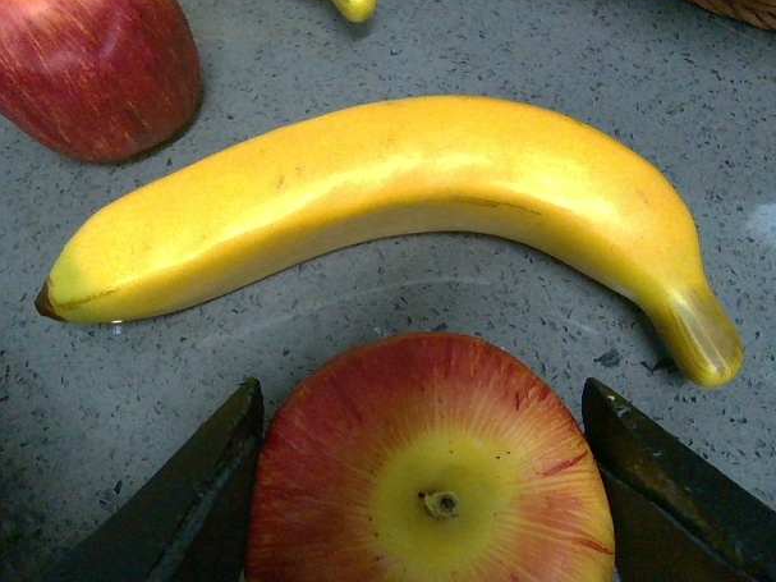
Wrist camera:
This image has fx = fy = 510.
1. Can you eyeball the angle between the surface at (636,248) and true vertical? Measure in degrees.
54
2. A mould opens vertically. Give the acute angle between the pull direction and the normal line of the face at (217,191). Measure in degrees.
9
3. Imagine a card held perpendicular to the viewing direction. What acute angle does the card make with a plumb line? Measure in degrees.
67
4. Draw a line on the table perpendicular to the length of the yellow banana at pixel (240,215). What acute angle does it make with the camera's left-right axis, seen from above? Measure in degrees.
88
